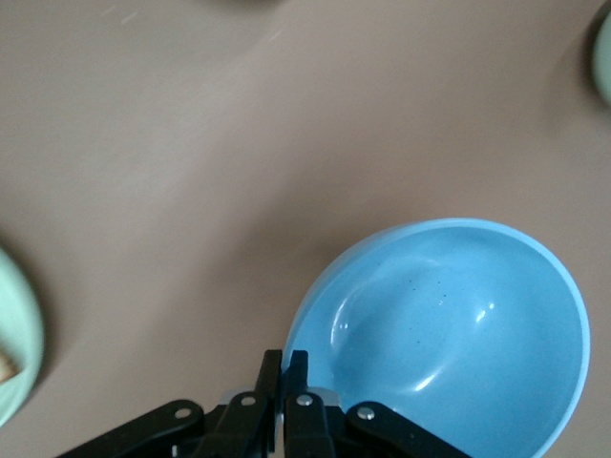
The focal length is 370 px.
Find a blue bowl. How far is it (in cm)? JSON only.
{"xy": [451, 322], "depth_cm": 17.4}
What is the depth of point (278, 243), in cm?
31.8
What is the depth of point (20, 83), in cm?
25.8
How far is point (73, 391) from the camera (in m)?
0.30
